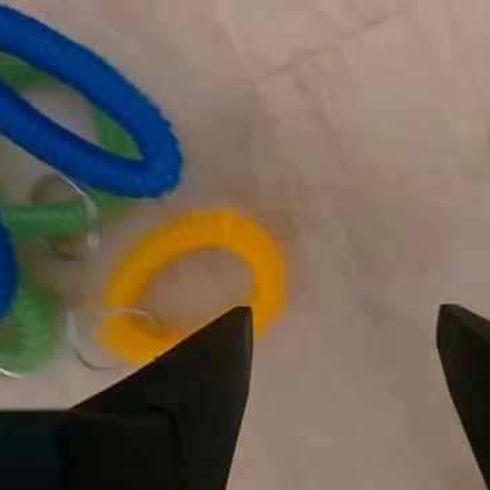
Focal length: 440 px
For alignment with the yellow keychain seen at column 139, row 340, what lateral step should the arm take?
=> left by 58 millimeters
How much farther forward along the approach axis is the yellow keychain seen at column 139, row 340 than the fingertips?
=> approx. 15 millimeters
